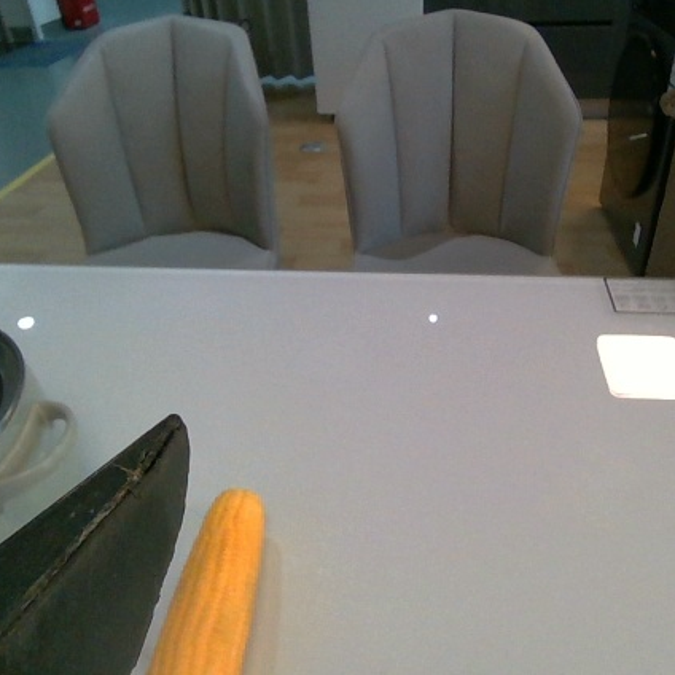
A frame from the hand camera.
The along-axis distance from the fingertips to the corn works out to 16.8 centimeters.
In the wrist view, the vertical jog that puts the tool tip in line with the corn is 27.6 centimeters down.
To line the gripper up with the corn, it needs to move 12.0 centimeters left.
